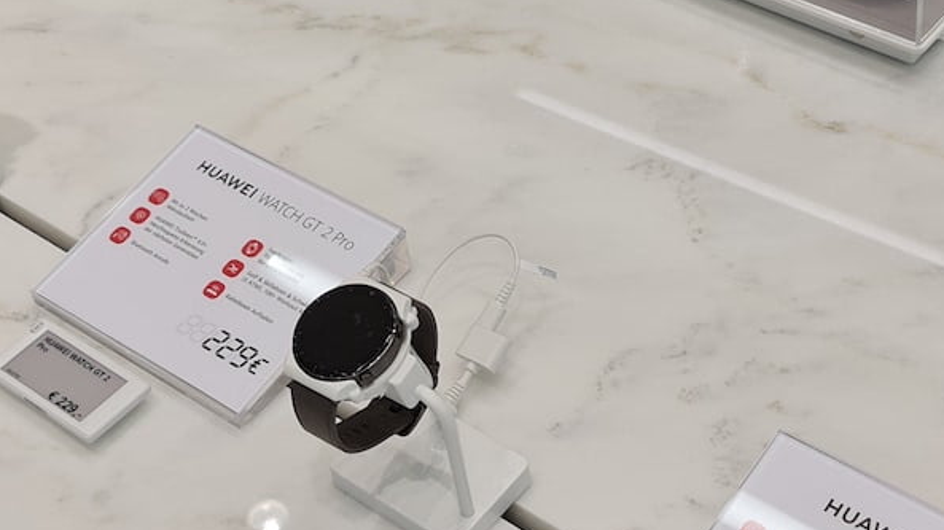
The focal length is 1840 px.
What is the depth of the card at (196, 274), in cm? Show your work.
Opposite edges: (35, 299), (402, 230)
True span ≈ 18.6 cm
Span in the image = √((402 − 35)² + (299 − 230)²) = 373 px
Distance = focal length × true span ÷ span in the image = 1840 × 18.6 ÷ 373 = 91.8 cm
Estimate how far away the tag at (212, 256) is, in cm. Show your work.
Opposite edges: (36, 300), (403, 230)
True span ≈ 18.6 cm
Span in the image = √((403 − 36)² + (300 − 230)²) = 374 px
Distance = focal length × true span ÷ span in the image = 1840 × 18.6 ÷ 374 = 91.5 cm
